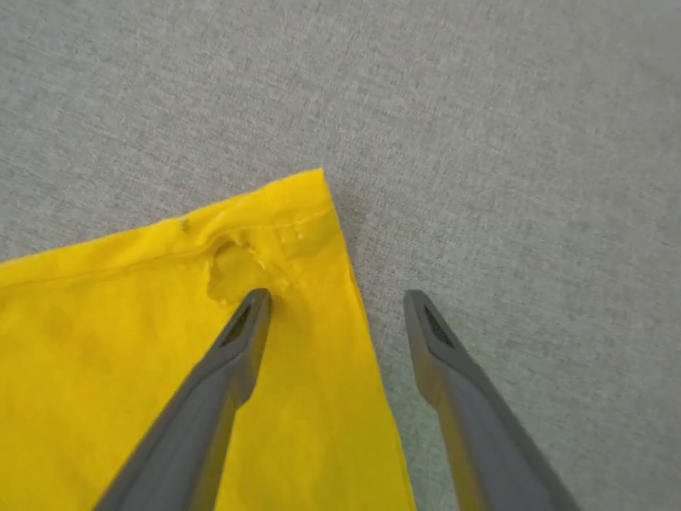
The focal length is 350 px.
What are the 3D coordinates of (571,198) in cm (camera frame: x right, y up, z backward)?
(8.4, 2.1, -12.6)

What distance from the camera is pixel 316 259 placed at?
0.11 metres

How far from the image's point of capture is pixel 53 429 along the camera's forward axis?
9.8cm

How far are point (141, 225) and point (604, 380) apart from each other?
160 millimetres

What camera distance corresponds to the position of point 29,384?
98 millimetres

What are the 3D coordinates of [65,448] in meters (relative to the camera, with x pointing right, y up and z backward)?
(-0.079, -0.056, -0.097)

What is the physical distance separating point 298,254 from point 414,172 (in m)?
0.05

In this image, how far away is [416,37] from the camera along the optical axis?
5.12 inches

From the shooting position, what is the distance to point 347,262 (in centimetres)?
11.1

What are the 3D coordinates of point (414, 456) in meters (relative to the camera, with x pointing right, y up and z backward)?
(0.023, -0.062, -0.107)

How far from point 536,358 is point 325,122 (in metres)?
0.11

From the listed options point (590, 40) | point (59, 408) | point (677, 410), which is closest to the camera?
point (59, 408)

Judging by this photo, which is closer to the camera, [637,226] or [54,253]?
[54,253]

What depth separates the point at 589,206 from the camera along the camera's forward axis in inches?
4.99

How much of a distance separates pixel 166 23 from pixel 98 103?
0.122 feet

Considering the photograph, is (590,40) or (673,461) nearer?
(673,461)

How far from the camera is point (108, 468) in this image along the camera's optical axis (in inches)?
3.86

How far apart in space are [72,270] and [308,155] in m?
0.08

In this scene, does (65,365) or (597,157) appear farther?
(597,157)

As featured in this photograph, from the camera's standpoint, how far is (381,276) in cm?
11.3

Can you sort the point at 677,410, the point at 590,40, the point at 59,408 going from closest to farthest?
the point at 59,408 → the point at 677,410 → the point at 590,40

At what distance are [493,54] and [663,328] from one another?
12.0 cm

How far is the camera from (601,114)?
13.5cm
